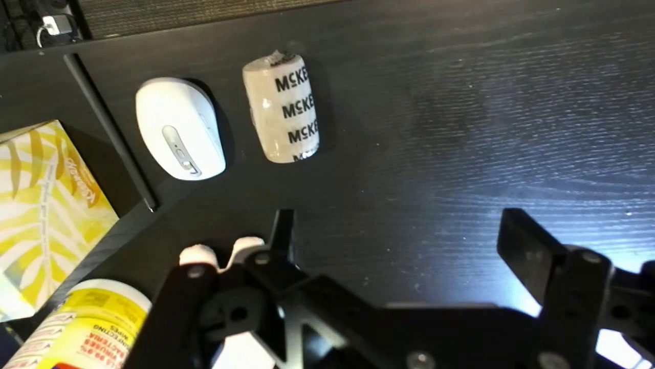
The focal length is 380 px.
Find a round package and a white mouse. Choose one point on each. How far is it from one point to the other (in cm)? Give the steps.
Round package: pixel (276, 78), depth ≈ 27.8 cm
White mouse: pixel (176, 114), depth ≈ 30.8 cm
Difference in the image plane ≈ 8.9 cm
Depth difference = 30.8 - 27.8 = 3.0 cm
Distance = sqrt(difference in the image plane^2 + depth difference^2) = sqrt(8.9^2 + 3.0^2) = 9.4 cm
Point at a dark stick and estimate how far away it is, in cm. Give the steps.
Position in the image: (73, 63)
Edge pixels: (69, 54), (154, 210)
Size in pixels = sqrt((154 - 69)^2 + (210 - 54)^2) = 178 px
Physical size ≈ 15.5 cm
Distance = focal length * physical size / size in pixels = 380 * 15.5 / 178 = 33.1 cm
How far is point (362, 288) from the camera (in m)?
0.440
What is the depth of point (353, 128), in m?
0.347
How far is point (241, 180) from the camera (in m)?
0.373
